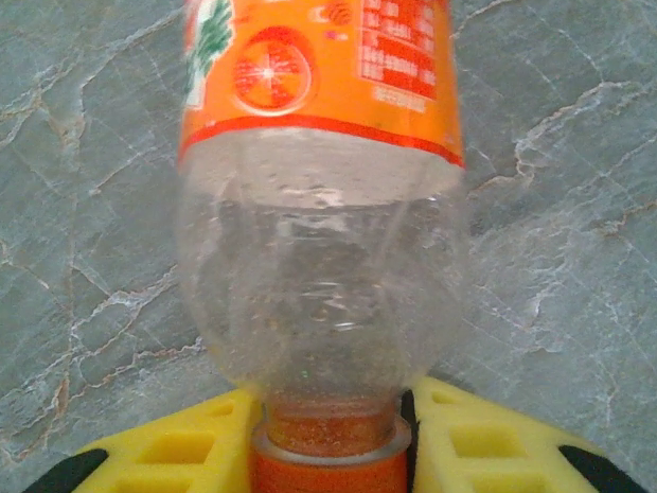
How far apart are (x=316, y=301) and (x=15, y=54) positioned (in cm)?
14.9

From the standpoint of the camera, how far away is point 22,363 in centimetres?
11.7

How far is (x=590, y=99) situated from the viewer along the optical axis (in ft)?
0.373

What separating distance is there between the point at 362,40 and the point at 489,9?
0.084 metres

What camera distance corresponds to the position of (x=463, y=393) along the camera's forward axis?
8.1cm

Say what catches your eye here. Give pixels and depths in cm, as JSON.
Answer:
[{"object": "orange-labelled bottle", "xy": [320, 254], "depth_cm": 6.5}]

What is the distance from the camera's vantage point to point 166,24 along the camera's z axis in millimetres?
136

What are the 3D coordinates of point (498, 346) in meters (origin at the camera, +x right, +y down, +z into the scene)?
(0.042, 0.025, 0.103)

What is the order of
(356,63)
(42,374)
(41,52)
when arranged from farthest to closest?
(41,52) → (42,374) → (356,63)

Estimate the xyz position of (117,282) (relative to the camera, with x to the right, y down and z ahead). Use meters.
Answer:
(-0.061, 0.010, 0.119)

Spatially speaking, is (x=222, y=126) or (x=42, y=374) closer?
(x=222, y=126)

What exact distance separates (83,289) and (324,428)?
0.088 meters

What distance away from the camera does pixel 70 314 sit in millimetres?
118

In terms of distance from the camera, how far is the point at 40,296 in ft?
0.396

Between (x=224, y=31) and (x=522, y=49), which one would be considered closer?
(x=224, y=31)

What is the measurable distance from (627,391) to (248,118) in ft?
0.343

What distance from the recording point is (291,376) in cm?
6.9

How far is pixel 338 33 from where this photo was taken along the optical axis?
63mm
